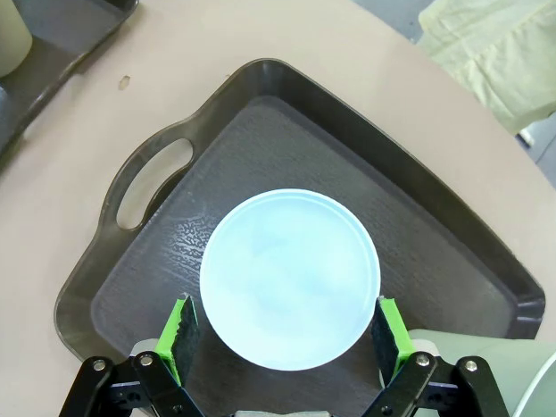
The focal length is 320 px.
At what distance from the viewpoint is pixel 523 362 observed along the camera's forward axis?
0.11 metres

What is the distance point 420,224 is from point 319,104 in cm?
13.6

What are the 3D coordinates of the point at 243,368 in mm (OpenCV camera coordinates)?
(-27, 122, 227)

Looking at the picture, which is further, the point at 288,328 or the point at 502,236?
the point at 502,236

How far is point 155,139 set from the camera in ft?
0.72

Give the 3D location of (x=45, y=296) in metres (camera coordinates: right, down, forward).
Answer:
(-0.198, 0.073, 0.218)

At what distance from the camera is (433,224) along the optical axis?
0.878 feet

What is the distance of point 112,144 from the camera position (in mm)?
247

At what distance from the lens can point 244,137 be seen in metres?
0.26

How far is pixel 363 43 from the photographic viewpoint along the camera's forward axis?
29.6cm

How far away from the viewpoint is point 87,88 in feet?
0.83

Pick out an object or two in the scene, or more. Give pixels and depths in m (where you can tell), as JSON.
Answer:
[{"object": "pale green cup", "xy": [491, 362]}, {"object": "light blue bowl", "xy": [289, 278], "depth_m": 0.193}]

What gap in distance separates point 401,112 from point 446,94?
7.1cm

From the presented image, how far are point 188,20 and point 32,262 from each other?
269 millimetres

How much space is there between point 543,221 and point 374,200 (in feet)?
0.79

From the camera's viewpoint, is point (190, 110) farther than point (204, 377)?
Yes

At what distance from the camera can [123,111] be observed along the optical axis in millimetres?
253
